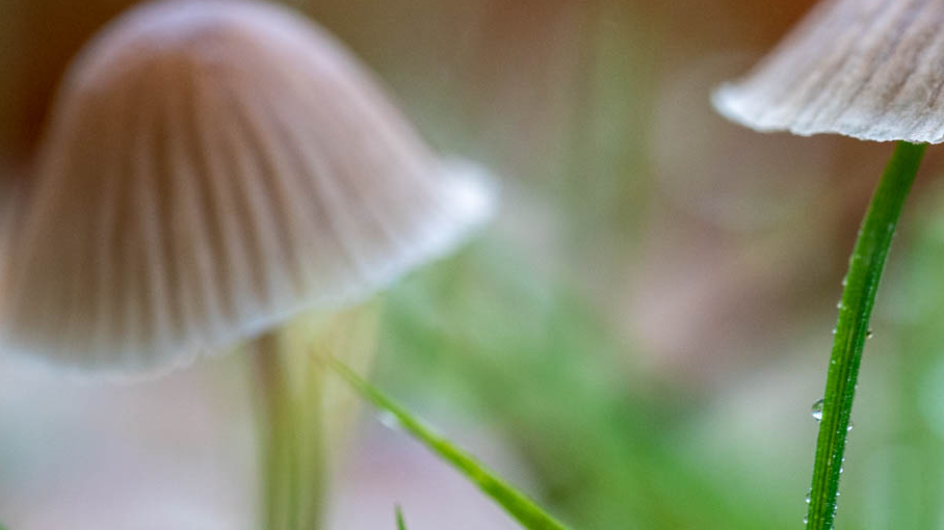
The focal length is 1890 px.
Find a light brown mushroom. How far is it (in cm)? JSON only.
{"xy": [218, 189], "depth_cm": 7.2}
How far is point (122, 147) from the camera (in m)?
0.071
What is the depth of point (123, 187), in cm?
7.2
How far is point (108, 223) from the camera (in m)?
0.072
